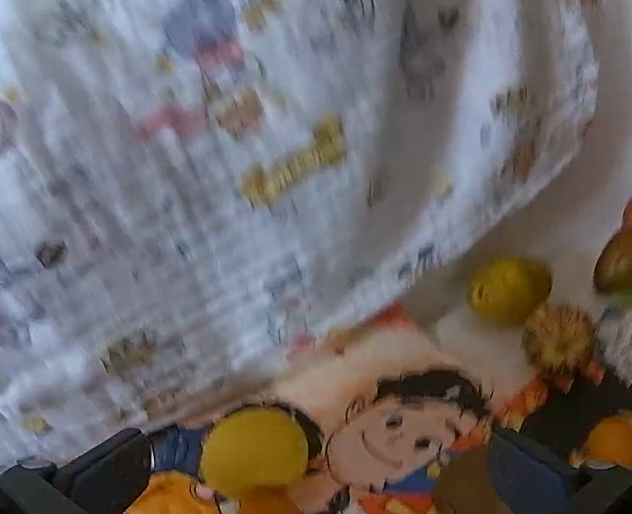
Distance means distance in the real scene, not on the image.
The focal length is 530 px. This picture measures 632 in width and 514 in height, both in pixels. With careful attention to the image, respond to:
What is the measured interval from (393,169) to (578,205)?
0.23 metres

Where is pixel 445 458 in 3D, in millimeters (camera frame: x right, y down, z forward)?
(77, 119, 301)

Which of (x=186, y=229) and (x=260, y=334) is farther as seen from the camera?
(x=260, y=334)

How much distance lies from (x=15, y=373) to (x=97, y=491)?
225mm

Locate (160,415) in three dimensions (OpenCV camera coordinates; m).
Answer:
(-0.102, 0.101, 0.331)

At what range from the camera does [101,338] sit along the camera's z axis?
0.29m

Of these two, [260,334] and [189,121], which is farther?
[260,334]

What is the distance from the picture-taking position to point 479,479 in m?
0.24

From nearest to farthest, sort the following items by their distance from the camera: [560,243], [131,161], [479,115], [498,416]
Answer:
[131,161] < [498,416] < [479,115] < [560,243]

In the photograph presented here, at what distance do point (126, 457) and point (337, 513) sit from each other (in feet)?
0.67

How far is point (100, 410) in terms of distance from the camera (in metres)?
0.31

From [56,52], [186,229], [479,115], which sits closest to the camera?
[56,52]

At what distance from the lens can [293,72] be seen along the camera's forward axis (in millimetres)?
294

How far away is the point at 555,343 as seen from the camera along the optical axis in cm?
32.5

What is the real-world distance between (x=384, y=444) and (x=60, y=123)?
0.27 metres

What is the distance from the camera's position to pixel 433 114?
36.7 cm

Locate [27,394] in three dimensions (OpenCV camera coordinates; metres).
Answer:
(-0.171, 0.078, 0.280)

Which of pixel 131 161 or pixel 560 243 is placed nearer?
pixel 131 161

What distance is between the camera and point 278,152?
30.6 cm

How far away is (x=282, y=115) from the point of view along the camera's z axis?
0.983 ft

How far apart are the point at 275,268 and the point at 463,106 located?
176 millimetres

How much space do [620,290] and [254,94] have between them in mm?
329

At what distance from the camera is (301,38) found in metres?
0.29
